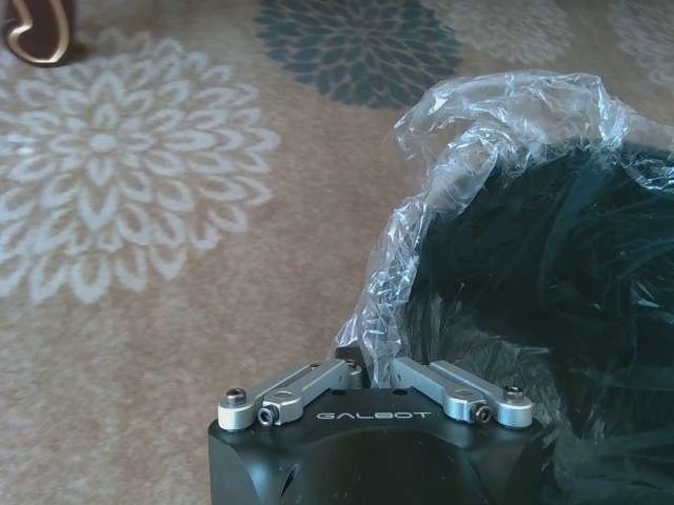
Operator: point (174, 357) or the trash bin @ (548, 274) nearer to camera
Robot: The trash bin @ (548, 274) is closer to the camera.
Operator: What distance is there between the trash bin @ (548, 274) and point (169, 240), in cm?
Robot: approx 41.2 centimetres
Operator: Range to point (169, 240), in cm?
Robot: Around 49.4 centimetres.
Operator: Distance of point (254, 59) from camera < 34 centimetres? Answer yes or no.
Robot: no
